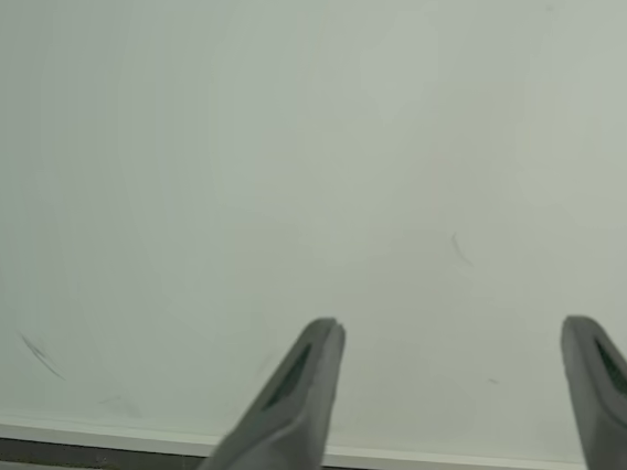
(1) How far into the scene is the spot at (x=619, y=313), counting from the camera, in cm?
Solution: Depth: 56.4 centimetres.
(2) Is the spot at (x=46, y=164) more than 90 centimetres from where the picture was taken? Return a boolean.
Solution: False
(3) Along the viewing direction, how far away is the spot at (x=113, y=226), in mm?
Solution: It's 624 millimetres away.
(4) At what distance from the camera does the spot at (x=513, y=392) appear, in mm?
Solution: The spot at (x=513, y=392) sits about 628 millimetres away.
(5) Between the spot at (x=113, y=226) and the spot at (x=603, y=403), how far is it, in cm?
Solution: ~60.6 centimetres
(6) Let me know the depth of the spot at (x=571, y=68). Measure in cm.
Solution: I'd estimate 48.6 centimetres.
